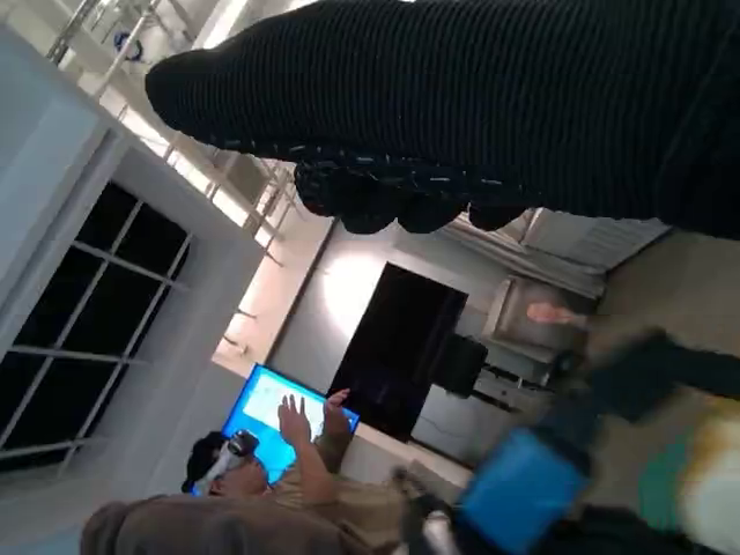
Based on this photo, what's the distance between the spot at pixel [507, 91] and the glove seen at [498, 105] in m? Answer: 0.002 m
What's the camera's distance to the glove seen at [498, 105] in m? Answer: 0.067 m
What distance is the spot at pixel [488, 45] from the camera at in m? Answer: 0.067 m
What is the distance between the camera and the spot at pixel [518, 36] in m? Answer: 0.066 m
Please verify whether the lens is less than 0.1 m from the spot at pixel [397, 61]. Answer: Yes
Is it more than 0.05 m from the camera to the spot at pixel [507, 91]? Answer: Yes
